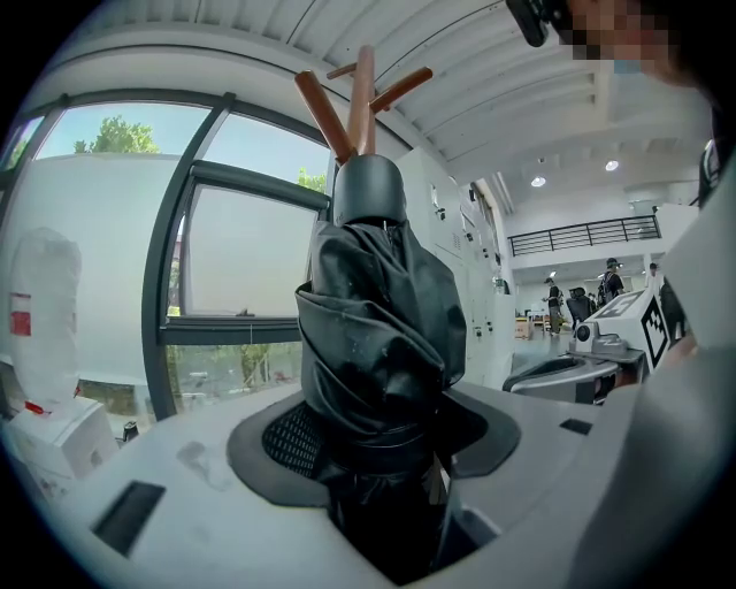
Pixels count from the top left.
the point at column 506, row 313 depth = 1.200 meters
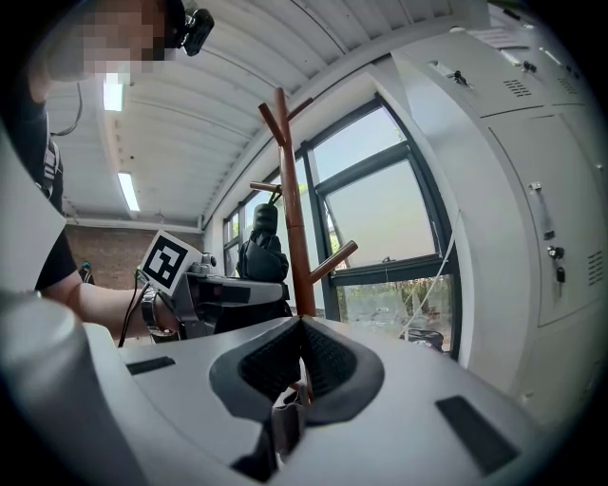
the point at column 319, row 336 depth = 0.086 meters
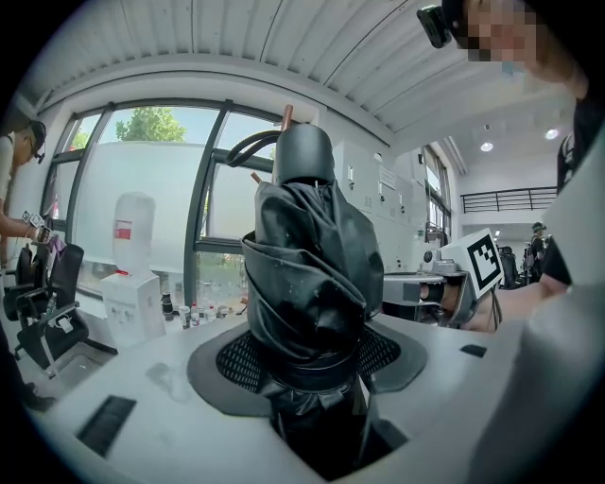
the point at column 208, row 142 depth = 0.994 meters
